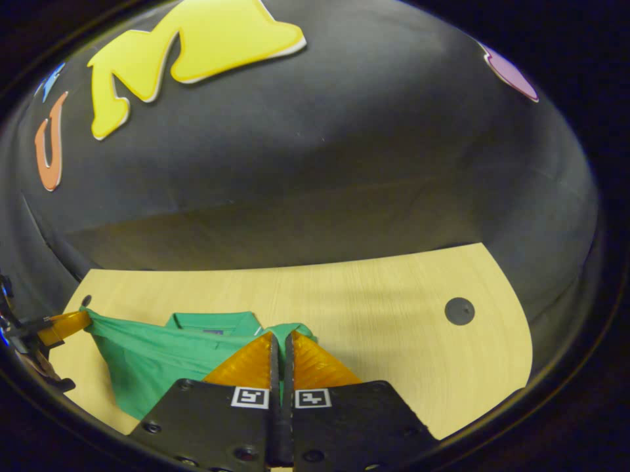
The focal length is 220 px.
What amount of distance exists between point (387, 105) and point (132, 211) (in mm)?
376

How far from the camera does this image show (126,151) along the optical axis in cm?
17.2

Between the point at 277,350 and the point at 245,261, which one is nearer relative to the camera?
the point at 277,350

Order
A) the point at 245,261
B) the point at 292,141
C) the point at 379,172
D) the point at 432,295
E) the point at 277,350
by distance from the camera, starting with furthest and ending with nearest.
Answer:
the point at 245,261, the point at 432,295, the point at 379,172, the point at 292,141, the point at 277,350

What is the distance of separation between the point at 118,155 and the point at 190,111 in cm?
14.6

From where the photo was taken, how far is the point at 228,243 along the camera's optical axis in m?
0.304

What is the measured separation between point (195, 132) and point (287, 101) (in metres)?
0.103

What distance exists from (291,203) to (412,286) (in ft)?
0.771

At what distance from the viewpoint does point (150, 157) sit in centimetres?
18.4

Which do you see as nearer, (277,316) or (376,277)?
(277,316)

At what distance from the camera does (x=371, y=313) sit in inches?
10.86

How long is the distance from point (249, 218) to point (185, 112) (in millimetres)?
173

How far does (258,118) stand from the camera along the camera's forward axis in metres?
0.167

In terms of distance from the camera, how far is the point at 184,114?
6.13 inches

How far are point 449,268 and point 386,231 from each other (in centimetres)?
15.7

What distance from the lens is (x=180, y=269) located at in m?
0.373

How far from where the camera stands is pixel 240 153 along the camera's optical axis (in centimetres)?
19.2

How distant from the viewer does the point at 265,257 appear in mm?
340

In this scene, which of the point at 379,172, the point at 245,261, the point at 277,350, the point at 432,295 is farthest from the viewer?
the point at 245,261

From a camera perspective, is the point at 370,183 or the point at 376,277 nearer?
the point at 370,183

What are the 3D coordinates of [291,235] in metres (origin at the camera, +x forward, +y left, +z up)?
(0.296, 0.034, 0.002)

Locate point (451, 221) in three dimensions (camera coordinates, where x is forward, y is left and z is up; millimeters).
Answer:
(283, -220, 28)

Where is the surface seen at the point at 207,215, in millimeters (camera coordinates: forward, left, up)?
(253, 143, 33)
